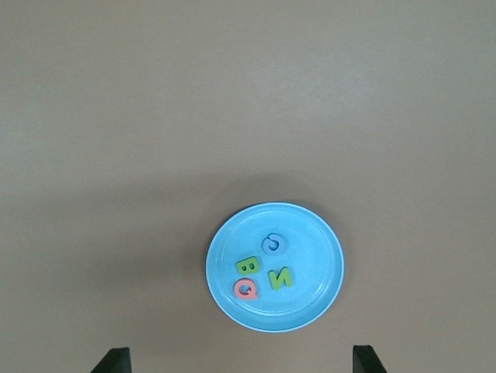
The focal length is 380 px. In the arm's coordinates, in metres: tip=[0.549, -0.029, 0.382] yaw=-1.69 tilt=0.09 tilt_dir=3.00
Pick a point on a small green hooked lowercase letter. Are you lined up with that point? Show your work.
Small green hooked lowercase letter: pixel (282, 278)
Spot straight below the gripper: (257, 201)
Gap right in the image ~ 0.036 m
Gap up in the image ~ -0.114 m
Image right, in the arm's axes = (cos(yaw), sin(yaw)) = (cos(-1.69), sin(-1.69)) = (-0.119, -0.993)
Image up, in the arm's axes = (-sin(yaw), cos(yaw)) = (0.993, -0.119)
Move = gap right * image right + gap up * image up = 0.036 * (-0.119, -0.993) + (-0.114) * (0.993, -0.119) = (-0.117, -0.022) m
Goal = tip + move = (0.549, -0.029) + (-0.117, -0.022) = (0.432, -0.051) m
Distance to move = sqrt((-0.117)**2 + (-0.022)**2) = 0.119 m
Lined up (within 0.02 m)? 0.119 >= 0.02, so no
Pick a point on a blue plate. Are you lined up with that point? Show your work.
Blue plate: pixel (274, 260)
Spot straight below the gripper: (257, 201)
Gap right in the image ~ 0.025 m
Gap up in the image ~ -0.089 m
Image right, in the arm's axes = (cos(yaw), sin(yaw)) = (cos(-1.69), sin(-1.69)) = (-0.119, -0.993)
Image up, in the arm's axes = (-sin(yaw), cos(yaw)) = (0.993, -0.119)
Move = gap right * image right + gap up * image up = 0.025 * (-0.119, -0.993) + (-0.089) * (0.993, -0.119) = (-0.091, -0.014) m
Goal = tip + move = (0.549, -0.029) + (-0.091, -0.014) = (0.458, -0.043) m
Distance to move = sqrt((-0.091)**2 + (-0.014)**2) = 0.092 m
Lined up (within 0.02 m)? 0.092 >= 0.02, so no
